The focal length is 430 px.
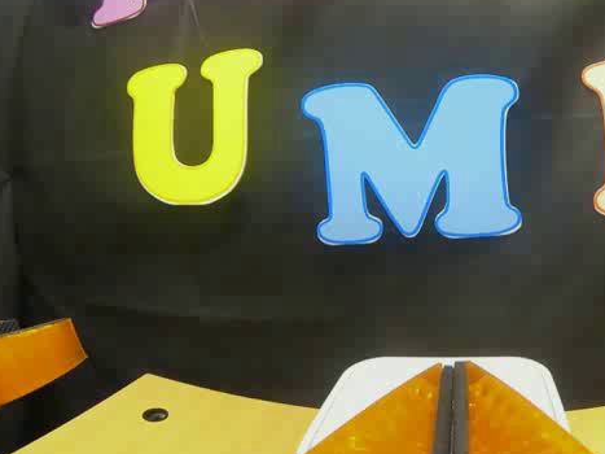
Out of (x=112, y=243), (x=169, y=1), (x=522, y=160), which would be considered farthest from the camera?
(x=112, y=243)

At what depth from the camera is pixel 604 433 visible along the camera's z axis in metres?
0.461

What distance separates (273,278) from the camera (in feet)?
2.401

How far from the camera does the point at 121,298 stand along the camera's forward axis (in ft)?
2.871

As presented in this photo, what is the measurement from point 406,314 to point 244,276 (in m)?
0.296

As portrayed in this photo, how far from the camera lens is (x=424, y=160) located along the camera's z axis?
608mm

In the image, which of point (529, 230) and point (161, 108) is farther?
point (161, 108)

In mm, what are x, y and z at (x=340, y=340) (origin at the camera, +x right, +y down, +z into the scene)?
(55, 227, 716)

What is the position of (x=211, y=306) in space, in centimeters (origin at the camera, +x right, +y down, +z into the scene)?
(-18.6, 17.2, 78.8)

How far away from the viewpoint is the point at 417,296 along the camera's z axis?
65.4 centimetres

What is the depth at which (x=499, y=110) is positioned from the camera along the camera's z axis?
1.822 feet

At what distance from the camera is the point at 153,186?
767 mm

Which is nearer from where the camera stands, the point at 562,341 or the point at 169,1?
the point at 562,341

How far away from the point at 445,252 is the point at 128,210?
2.055ft

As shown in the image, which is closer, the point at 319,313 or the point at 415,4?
the point at 415,4

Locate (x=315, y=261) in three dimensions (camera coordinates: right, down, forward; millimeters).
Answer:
(20, 65, 700)

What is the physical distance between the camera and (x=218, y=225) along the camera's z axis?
748mm

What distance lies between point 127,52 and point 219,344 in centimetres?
68.7

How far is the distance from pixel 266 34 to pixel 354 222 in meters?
0.400

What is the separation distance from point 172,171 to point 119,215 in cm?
19.0

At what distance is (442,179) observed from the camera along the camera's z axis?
609mm

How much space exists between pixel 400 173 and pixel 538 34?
1.127 ft

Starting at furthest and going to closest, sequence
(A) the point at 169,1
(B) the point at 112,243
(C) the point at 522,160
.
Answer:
(B) the point at 112,243, (A) the point at 169,1, (C) the point at 522,160
